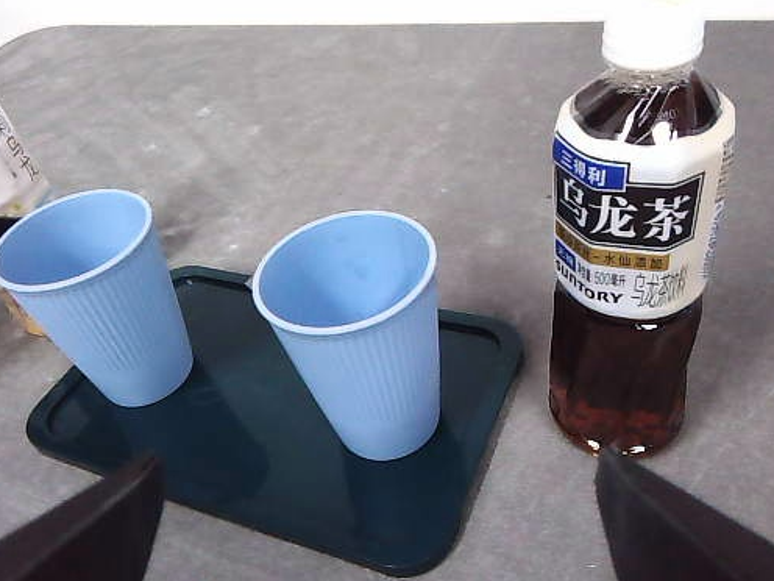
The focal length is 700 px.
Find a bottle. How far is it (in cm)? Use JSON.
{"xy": [645, 136], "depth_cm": 21.9}
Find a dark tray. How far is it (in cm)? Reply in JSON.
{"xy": [247, 447], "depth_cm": 37.8}
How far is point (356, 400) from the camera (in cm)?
31.4
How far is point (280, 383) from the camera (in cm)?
40.8
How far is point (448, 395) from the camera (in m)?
0.38
